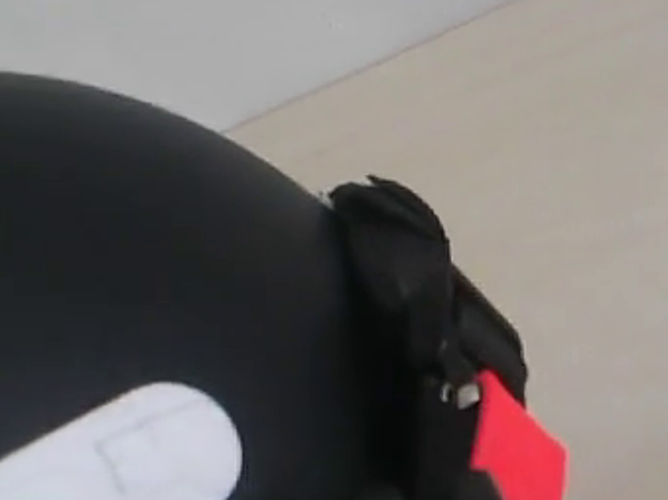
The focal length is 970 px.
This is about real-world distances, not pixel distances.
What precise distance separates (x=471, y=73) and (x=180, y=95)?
240 millimetres

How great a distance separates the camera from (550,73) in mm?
554

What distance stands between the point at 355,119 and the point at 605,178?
0.213 m

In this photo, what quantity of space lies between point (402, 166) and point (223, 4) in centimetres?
16.0

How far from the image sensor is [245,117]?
0.740 meters

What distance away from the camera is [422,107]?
0.618 meters

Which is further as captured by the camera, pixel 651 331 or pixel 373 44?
pixel 373 44

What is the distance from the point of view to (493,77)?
584 millimetres

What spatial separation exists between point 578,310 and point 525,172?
0.097 m

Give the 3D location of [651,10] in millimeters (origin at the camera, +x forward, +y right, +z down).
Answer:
(522, 172, -130)

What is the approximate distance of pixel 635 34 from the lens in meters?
0.522

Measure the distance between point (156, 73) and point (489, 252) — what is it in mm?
309

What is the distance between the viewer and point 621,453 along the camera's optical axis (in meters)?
0.427

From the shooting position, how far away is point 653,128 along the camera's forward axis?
489mm

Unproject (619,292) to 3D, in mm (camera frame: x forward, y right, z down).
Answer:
(463, 139, 20)

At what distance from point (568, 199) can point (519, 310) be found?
65 mm

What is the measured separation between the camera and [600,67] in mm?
531

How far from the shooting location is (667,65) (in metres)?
0.499

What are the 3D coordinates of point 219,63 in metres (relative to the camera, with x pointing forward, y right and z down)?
(0.699, -0.079, -0.130)
